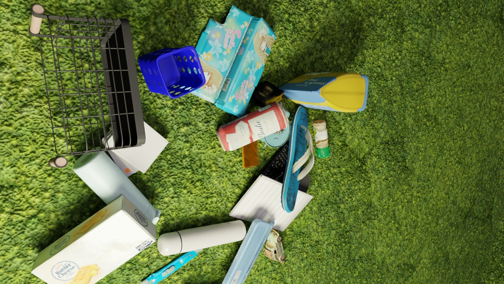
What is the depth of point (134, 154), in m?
0.734
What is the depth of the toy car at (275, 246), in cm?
103.8
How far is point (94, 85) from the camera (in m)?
0.539
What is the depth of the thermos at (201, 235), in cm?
89.0
